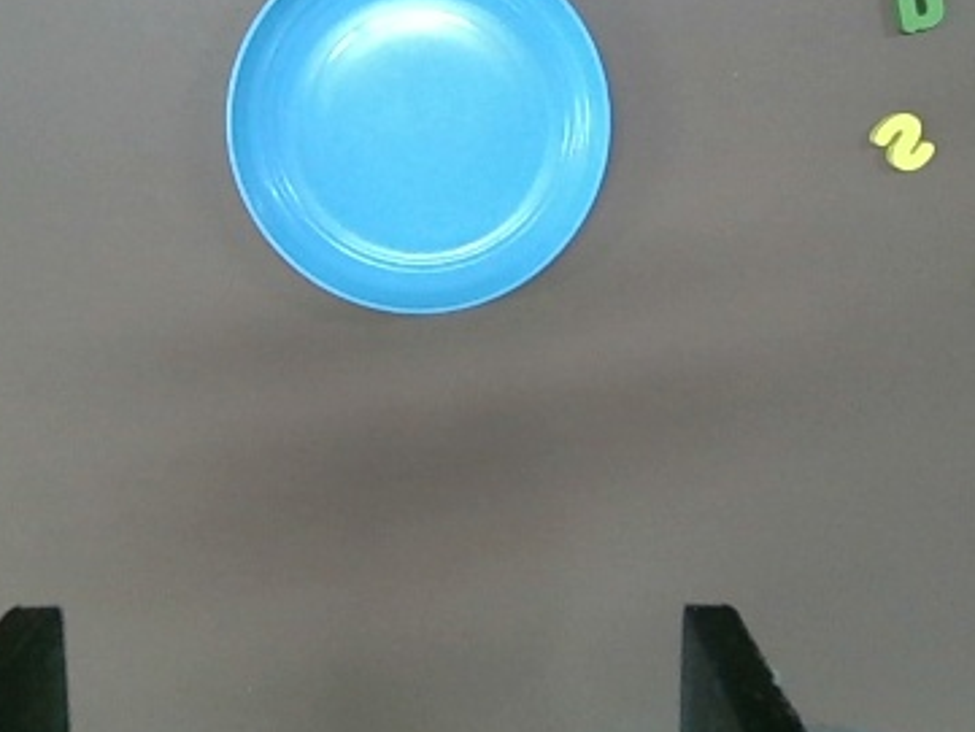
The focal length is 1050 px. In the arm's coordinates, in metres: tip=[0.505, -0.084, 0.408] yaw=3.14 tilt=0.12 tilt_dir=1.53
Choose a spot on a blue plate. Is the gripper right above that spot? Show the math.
Blue plate: at (419, 93)
Going straight down, the gripper lands at: (426, 194)
Offset right in the image ≈ -0.002 m
Offset up in the image ≈ 0.054 m
Image right, in the arm's axes = (cos(yaw), sin(yaw)) = (cos(3.14), sin(3.14)) = (-1.000, 0.002)
Image up, in the arm's axes = (-sin(yaw), cos(yaw)) = (-0.002, -1.000)
Move = offset right × image right + offset up × image up = -0.002 × (-1.000, 0.002) + 0.054 × (-0.002, -1.000) = (0.002, -0.054) m
Goal = tip + move = (0.505, -0.084) + (0.002, -0.054) = (0.507, -0.138) m
Distance to move = √(0.002² + (-0.054)²) = 0.054 m
Lined up (within 0.02 m)? 0.054 ≥ 0.02, so no
